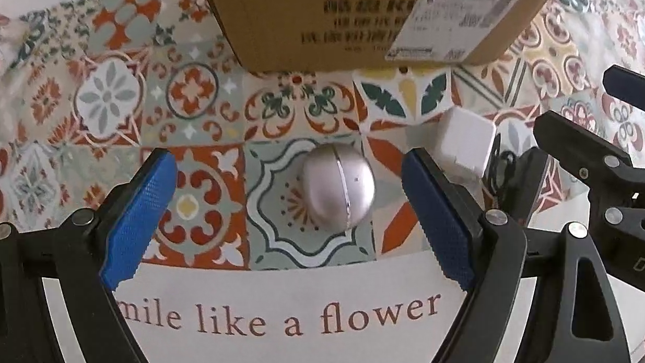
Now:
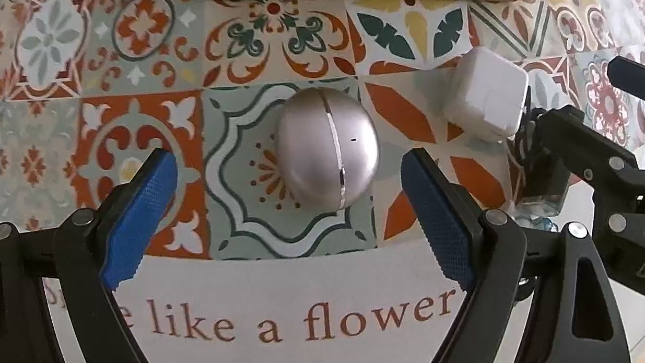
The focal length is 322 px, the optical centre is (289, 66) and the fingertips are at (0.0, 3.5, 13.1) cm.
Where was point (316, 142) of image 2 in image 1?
[329, 180]
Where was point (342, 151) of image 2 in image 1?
[348, 187]
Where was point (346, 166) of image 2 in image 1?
[351, 199]
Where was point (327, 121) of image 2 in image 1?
[337, 166]
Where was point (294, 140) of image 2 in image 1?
[313, 179]
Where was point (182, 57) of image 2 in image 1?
[227, 118]
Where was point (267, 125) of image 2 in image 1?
[293, 170]
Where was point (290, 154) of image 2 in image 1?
[310, 189]
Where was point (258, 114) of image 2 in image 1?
[286, 162]
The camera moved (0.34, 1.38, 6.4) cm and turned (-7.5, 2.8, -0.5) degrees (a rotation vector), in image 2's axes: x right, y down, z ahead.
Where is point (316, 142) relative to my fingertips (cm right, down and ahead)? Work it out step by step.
Same point in image 1: (329, 180)
Lens distortion: small
With the camera's turn undone = (329, 180) rotated by (7.5, -2.8, 0.5) degrees = (311, 134)
Disparity in y = 134 - 142 = -8 px, too small to triangulate
Depth by eye ≈ 14.9 cm
Right of the camera = (x - centre x) · depth / focal length = (316 - 289) · 14.9 / 322 = 1.2 cm
Down from the camera = (y - centre y) · depth / focal length = (142 - 66) · 14.9 / 322 = 3.5 cm
From the fingertips = (right, down, depth) - fingertips = (1.2, 3.5, 14.9) - (0.0, 3.5, 13.1) = (1.2, 0.0, 1.8) cm
Between the fingers? no
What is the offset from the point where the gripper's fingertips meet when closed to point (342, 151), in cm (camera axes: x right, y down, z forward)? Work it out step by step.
Same point in image 1: (348, 187)
Lens distortion: too large to triangulate
Depth by eye ≈ 14.7 cm
Right of the camera = (x - centre x) · depth / focal length = (342 - 289) · 14.7 / 322 = 2.4 cm
Down from the camera = (y - centre y) · depth / focal length = (151 - 66) · 14.7 / 322 = 3.9 cm
From the fingertips = (right, down, depth) - fingertips = (2.4, 3.9, 14.7) - (0.0, 3.5, 13.1) = (2.4, 0.4, 1.6) cm
Between the fingers? maybe
